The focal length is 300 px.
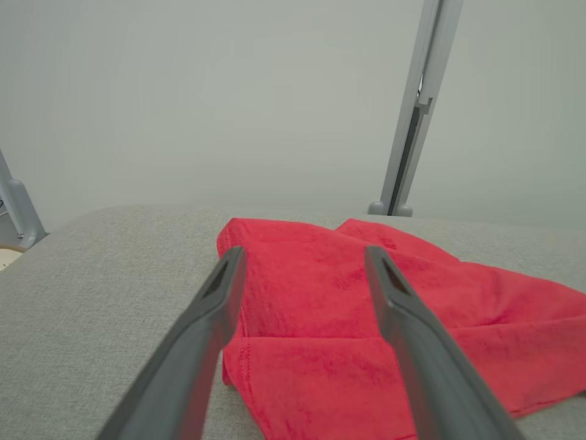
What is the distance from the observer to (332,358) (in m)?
0.205

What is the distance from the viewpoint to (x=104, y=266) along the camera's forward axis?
33.5 cm

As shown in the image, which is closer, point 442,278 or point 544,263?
point 442,278

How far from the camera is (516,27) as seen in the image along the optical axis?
56.7cm

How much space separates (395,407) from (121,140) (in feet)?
2.666

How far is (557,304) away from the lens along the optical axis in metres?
0.244

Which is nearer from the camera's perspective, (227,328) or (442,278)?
(227,328)

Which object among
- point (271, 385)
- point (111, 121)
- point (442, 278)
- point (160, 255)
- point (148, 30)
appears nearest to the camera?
point (271, 385)

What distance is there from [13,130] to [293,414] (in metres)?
0.958

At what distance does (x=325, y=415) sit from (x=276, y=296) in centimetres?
9.8

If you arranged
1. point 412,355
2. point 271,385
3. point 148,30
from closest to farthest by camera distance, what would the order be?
point 412,355 < point 271,385 < point 148,30

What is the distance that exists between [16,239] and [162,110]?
0.621m

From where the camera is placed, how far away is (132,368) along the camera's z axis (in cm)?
22.6

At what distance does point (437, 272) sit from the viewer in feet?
0.875

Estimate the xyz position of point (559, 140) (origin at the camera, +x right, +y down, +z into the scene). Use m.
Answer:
(0.634, -0.192, 0.660)

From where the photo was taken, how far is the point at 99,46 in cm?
65.2

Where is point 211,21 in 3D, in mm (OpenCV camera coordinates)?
(-163, -399, 619)

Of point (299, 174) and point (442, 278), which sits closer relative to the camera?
point (442, 278)

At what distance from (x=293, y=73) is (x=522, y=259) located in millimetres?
557

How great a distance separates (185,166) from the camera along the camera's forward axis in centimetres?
78.1

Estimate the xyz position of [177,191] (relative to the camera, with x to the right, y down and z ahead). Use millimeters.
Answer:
(-306, -74, 819)

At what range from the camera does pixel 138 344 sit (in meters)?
0.245

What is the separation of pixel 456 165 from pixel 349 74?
344 millimetres
